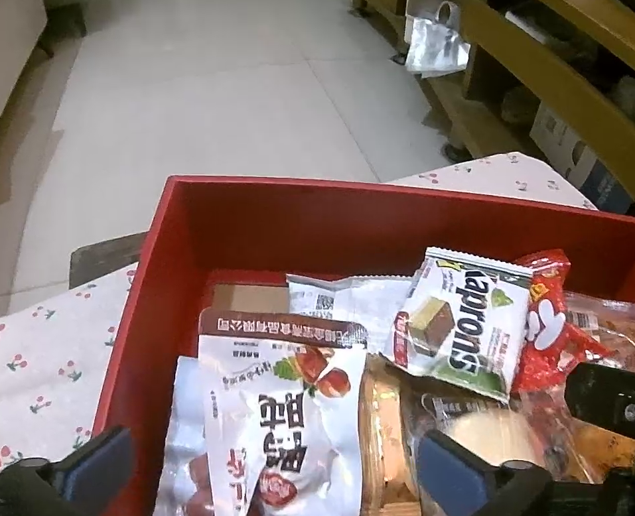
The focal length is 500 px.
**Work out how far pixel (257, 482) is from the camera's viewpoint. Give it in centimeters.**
Close to 15.4cm.

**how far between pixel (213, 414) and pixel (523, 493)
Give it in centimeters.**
Roughly 11.5cm.

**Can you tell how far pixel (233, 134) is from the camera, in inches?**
Roughly 35.2in.

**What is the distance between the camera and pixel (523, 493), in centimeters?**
8.1cm from the camera.

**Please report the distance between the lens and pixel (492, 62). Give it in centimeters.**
That's 69.6cm.

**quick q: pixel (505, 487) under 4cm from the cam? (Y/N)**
N

